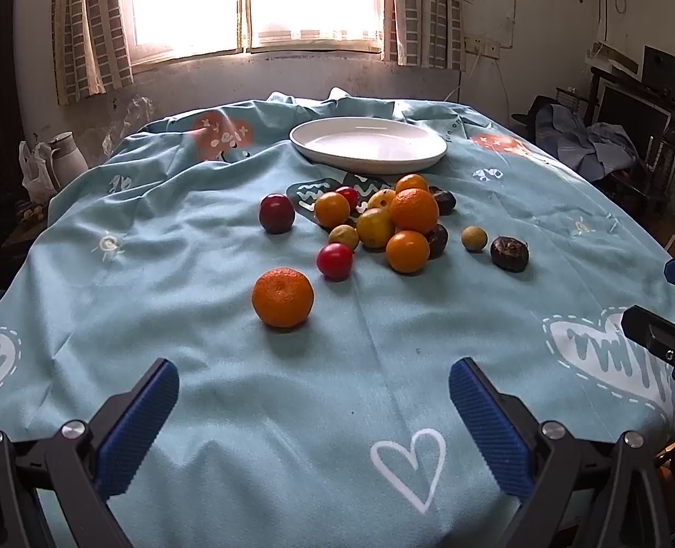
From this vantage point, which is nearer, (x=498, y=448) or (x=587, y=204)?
(x=498, y=448)

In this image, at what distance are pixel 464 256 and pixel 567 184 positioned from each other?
1.172 ft

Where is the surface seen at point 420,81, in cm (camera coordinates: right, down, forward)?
(36.9, -81.5, 121.9)

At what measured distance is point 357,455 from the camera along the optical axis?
0.157 metres

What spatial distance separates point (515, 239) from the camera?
1.095 ft

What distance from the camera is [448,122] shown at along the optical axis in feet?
2.095

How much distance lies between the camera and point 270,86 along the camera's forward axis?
1.145 m

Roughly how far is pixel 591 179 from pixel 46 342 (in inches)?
54.88

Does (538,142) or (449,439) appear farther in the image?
(538,142)

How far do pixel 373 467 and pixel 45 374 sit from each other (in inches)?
9.37

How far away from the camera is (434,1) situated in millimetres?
863

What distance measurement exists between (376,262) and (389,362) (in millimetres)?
112

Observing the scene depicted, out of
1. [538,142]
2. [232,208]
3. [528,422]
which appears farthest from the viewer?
[538,142]

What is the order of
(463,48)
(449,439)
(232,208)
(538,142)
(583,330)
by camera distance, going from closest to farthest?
(449,439), (583,330), (232,208), (463,48), (538,142)

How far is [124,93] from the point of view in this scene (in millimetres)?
1002

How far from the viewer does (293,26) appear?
39.56 inches

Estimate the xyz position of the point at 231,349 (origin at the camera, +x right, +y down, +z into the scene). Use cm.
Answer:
(-7.5, 5.5, 22.4)

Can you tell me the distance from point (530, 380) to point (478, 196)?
0.285 m

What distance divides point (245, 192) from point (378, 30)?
3.655 feet

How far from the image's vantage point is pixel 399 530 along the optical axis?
120 mm

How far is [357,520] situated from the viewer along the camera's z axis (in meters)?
0.125

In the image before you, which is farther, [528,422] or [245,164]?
[245,164]

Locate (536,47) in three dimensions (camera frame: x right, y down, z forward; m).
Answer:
(0.992, -1.073, 1.104)
